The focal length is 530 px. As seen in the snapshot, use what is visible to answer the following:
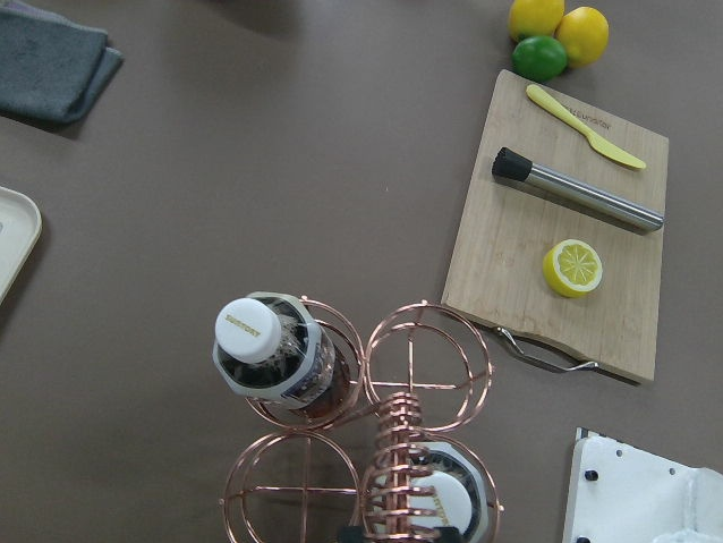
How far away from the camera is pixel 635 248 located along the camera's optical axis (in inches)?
24.03

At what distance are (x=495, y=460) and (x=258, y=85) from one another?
1.537 ft

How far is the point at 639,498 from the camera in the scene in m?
0.503

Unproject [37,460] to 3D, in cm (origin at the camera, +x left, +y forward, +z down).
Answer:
(26.1, 42.2, 15.3)

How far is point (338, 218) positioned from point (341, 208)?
0.043ft

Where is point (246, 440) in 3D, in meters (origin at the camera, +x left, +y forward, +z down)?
(0.101, 0.461, 0.148)

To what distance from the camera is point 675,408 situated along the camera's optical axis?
56.1cm

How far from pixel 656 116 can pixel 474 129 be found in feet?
0.909

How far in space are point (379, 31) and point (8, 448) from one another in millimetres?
589

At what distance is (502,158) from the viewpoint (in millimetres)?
583

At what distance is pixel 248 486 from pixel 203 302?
170 mm

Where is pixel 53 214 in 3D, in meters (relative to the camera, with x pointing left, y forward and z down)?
(0.289, 0.495, -0.053)

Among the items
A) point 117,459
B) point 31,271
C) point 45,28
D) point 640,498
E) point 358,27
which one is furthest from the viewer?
point 358,27

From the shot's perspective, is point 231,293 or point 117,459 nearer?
point 117,459

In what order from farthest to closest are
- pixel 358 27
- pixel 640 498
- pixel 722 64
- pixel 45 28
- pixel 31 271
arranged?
1. pixel 722 64
2. pixel 358 27
3. pixel 45 28
4. pixel 640 498
5. pixel 31 271

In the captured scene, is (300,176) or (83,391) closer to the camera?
(83,391)

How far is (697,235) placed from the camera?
0.653m

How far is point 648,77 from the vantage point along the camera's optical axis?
2.418 ft

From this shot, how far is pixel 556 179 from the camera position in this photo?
59.3 cm

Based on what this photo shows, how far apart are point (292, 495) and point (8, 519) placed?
0.220 metres

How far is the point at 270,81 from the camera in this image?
23.63 inches

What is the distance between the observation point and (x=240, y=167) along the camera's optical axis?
21.81 inches

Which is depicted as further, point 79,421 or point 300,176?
point 300,176
